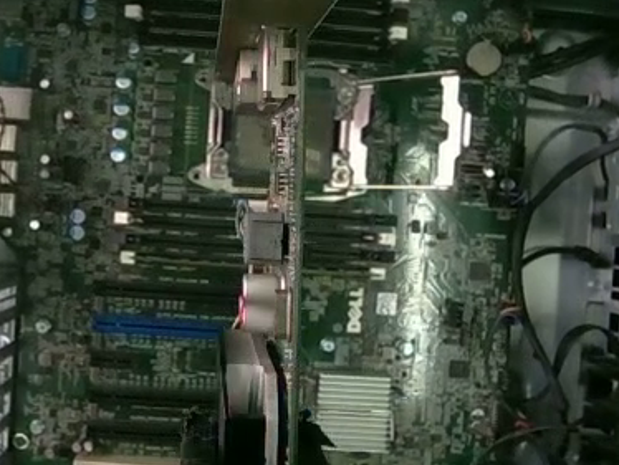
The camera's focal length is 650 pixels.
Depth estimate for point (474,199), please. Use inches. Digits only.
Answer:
15.5
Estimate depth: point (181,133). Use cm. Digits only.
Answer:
36.7
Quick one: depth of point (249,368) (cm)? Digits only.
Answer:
13.2
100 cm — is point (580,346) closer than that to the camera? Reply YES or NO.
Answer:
YES
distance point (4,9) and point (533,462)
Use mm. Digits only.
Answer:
389
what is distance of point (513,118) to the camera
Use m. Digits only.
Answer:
0.399
